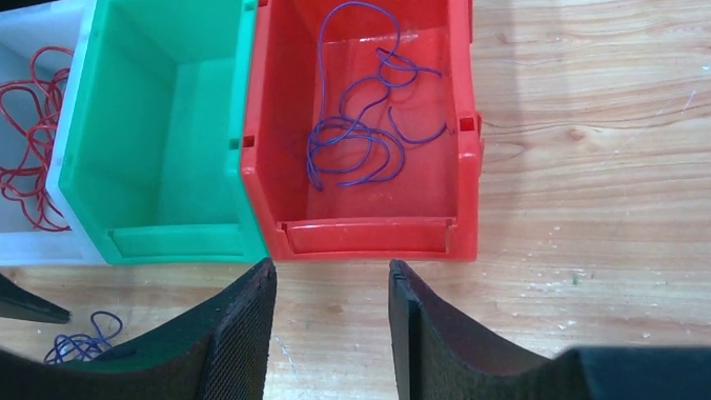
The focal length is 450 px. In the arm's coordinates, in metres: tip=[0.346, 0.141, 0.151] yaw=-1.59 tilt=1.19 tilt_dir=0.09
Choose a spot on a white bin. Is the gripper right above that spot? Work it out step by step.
White bin: at (3, 37)
Where the gripper would land: (401, 312)
Gap right in the picture: about -0.285 m
Gap up in the picture: about 0.205 m
Picture right, in the arm's axes = (cos(yaw), sin(yaw)) = (cos(-1.59), sin(-1.59)) = (-0.019, -1.000)
Picture up, in the arm's axes = (-sin(yaw), cos(yaw)) = (1.000, -0.019)
Move = gap right * picture right + gap up * picture up = -0.285 * (-0.019, -1.000) + 0.205 * (1.000, -0.019) = (0.210, 0.281) m
Goal = tip + move = (0.346, 0.141) + (0.210, 0.281) = (0.556, 0.422) m
Distance to move = sqrt(0.210^2 + 0.281^2) = 0.351 m
Lined up (within 0.02 m)? 0.351 >= 0.02, so no
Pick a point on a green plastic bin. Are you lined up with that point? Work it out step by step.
Green plastic bin: at (149, 178)
Where the gripper would land: (401, 312)
Gap right in the picture: about -0.180 m
Gap up in the picture: about 0.100 m
Picture right, in the arm's axes = (cos(yaw), sin(yaw)) = (cos(-1.59), sin(-1.59)) = (-0.019, -1.000)
Picture up, in the arm's axes = (-sin(yaw), cos(yaw)) = (1.000, -0.019)
Move = gap right * picture right + gap up * picture up = -0.180 * (-0.019, -1.000) + 0.100 * (1.000, -0.019) = (0.103, 0.178) m
Goal = tip + move = (0.346, 0.141) + (0.103, 0.178) = (0.449, 0.319) m
Distance to move = sqrt(0.103^2 + 0.178^2) = 0.206 m
Lined up (within 0.02 m)? 0.206 >= 0.02, so no
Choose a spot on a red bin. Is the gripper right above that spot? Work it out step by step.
Red bin: at (326, 236)
Where the gripper would land: (401, 312)
Gap right in the picture: about -0.034 m
Gap up in the picture: about 0.039 m
Picture right, in the arm's axes = (cos(yaw), sin(yaw)) = (cos(-1.59), sin(-1.59)) = (-0.019, -1.000)
Picture up, in the arm's axes = (-sin(yaw), cos(yaw)) = (1.000, -0.019)
Move = gap right * picture right + gap up * picture up = -0.034 * (-0.019, -1.000) + 0.039 * (1.000, -0.019) = (0.040, 0.033) m
Goal = tip + move = (0.346, 0.141) + (0.040, 0.033) = (0.386, 0.174) m
Distance to move = sqrt(0.040^2 + 0.033^2) = 0.052 m
Lined up (within 0.02 m)? 0.052 >= 0.02, so no
